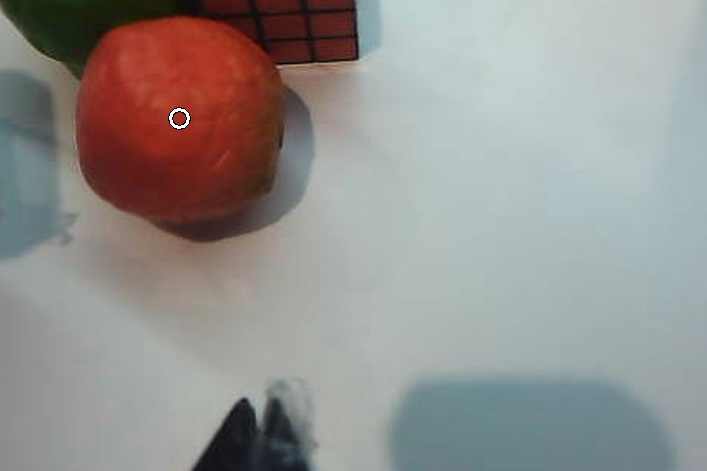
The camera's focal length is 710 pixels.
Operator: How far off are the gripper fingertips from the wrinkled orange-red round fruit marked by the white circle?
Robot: approx. 131 mm
